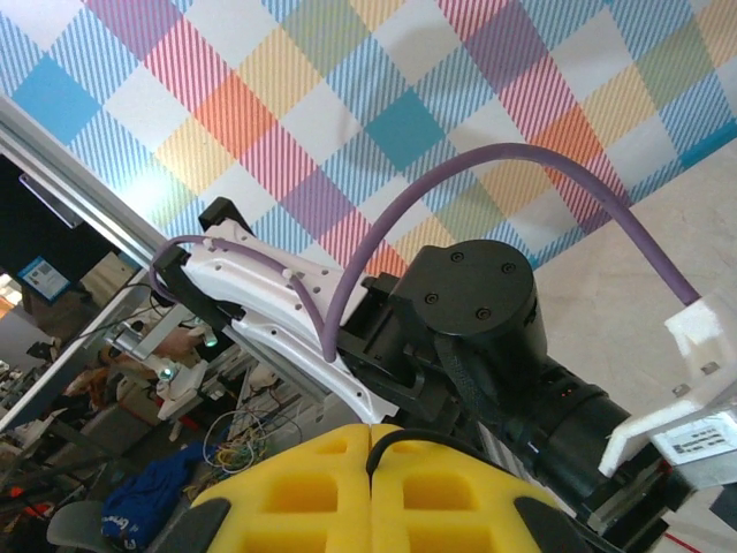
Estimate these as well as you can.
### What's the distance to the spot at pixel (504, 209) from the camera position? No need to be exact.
The depth is 73 cm.

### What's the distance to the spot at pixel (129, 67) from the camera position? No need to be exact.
The depth is 61 cm.

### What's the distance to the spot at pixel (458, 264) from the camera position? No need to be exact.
The depth is 23 cm.

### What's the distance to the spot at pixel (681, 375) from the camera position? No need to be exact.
The depth is 45 cm.

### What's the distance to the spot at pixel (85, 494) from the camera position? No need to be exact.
The depth is 313 cm.

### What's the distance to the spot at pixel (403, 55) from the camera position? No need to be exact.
The depth is 61 cm.

